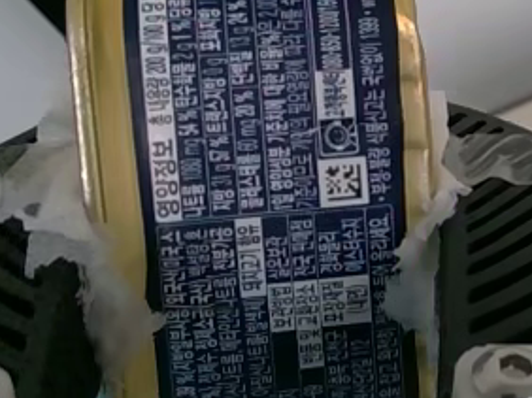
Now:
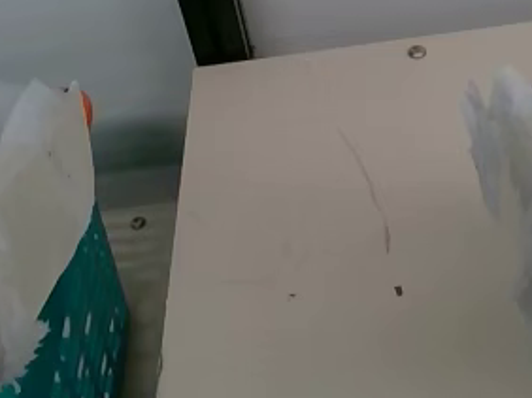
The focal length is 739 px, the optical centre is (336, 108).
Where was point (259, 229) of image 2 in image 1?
out of view
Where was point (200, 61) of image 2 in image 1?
hidden
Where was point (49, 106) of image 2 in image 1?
moved
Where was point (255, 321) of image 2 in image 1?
out of view
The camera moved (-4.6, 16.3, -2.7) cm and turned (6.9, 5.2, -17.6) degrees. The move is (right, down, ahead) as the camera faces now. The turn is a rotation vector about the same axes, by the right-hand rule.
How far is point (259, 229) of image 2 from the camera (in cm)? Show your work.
In image 1: out of view, so can't triangulate
Depth by eye ≈ 44.5 cm
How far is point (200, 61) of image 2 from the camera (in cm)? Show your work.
In image 1: hidden, so can't triangulate
Depth by eye ≈ 57.7 cm
